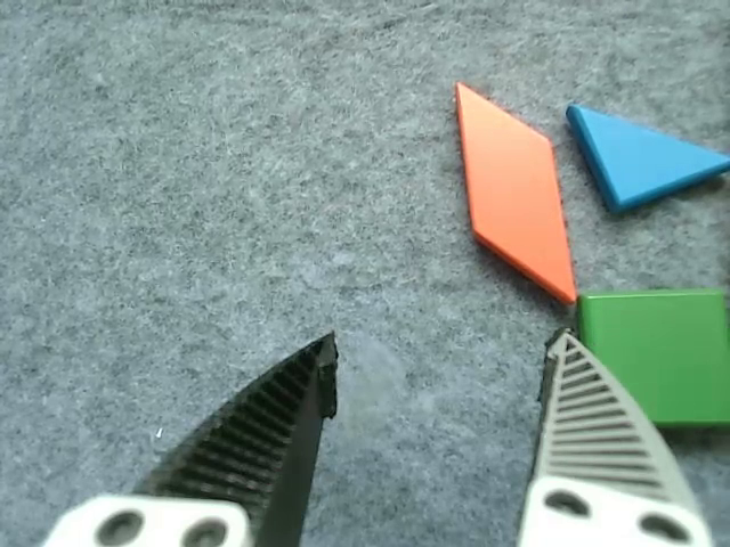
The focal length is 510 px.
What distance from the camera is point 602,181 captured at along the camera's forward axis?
0.146 meters

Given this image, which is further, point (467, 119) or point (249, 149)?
point (249, 149)

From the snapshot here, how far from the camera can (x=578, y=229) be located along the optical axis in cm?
15.1

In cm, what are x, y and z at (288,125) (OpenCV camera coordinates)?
(-2.6, -5.0, 17.6)

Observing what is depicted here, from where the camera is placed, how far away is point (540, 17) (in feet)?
0.548

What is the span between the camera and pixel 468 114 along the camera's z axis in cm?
15.4

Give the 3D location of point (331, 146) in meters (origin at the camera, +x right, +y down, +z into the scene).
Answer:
(-0.011, -0.042, 0.171)

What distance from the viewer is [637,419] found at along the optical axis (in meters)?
0.089

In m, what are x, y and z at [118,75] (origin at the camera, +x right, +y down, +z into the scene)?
(-0.092, -0.074, 0.194)

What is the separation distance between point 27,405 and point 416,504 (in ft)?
0.436

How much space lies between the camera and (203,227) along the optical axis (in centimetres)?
17.4

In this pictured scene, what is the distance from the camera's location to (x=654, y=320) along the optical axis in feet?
0.438

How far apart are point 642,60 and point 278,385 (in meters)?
0.145

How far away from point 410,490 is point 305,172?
0.103 metres

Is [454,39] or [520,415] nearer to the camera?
[520,415]

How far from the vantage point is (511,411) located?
0.475 feet

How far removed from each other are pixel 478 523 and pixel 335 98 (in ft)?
0.453

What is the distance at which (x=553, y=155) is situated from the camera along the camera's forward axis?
15.7 cm

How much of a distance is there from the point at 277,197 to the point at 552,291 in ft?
0.298

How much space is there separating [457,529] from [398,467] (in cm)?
2.2

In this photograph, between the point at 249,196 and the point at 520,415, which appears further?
the point at 249,196
